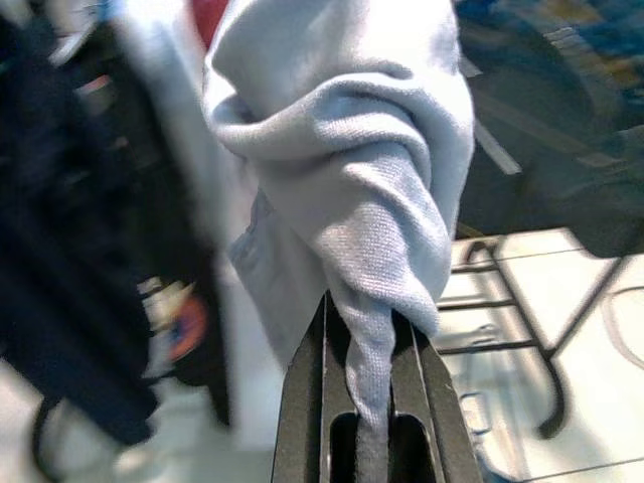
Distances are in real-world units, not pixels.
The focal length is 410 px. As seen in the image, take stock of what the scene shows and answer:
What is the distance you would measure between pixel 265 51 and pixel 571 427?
3.366 ft

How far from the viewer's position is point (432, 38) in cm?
9.2

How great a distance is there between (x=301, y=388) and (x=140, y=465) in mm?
952

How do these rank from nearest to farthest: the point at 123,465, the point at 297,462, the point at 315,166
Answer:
the point at 297,462
the point at 315,166
the point at 123,465

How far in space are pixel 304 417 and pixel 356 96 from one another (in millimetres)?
61

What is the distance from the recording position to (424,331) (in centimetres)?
7.9

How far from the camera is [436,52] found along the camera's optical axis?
9.2 cm

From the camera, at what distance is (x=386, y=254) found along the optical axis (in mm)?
73

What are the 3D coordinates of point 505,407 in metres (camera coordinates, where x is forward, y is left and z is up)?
(0.881, -0.407, -0.364)

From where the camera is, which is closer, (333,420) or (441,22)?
(333,420)

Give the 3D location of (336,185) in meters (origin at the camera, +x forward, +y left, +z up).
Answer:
(0.083, -0.003, 0.011)

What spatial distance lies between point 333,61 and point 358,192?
3.4 centimetres

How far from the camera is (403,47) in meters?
0.087

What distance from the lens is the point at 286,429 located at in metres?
0.066

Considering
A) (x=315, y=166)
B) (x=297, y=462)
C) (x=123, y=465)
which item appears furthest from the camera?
(x=123, y=465)

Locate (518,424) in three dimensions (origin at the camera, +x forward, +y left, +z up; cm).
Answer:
(85.7, -42.5, -39.1)

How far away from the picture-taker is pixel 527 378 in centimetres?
91.7

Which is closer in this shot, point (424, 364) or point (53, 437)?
point (424, 364)

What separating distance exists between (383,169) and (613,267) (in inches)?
33.63

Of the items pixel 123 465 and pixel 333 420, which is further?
pixel 123 465

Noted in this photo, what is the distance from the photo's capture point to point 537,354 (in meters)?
0.945

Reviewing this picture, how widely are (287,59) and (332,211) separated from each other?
4.4 centimetres

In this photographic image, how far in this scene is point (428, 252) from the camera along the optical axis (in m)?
0.079
